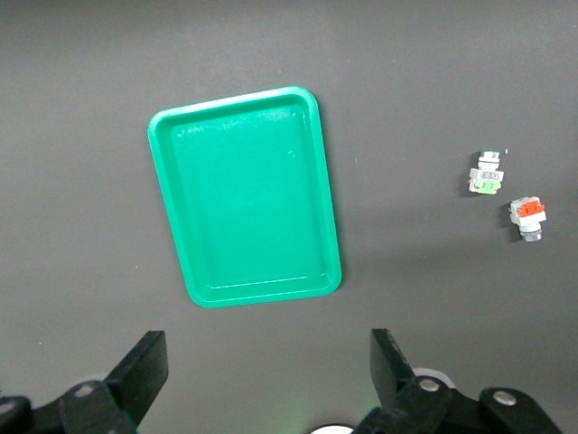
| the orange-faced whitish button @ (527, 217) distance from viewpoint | 0.523 metres. |
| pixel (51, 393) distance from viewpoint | 0.728 metres. |
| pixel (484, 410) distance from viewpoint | 0.095 metres. |
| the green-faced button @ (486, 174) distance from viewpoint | 0.517 metres. |
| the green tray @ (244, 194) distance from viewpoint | 0.579 metres. |
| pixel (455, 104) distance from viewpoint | 0.516 metres. |
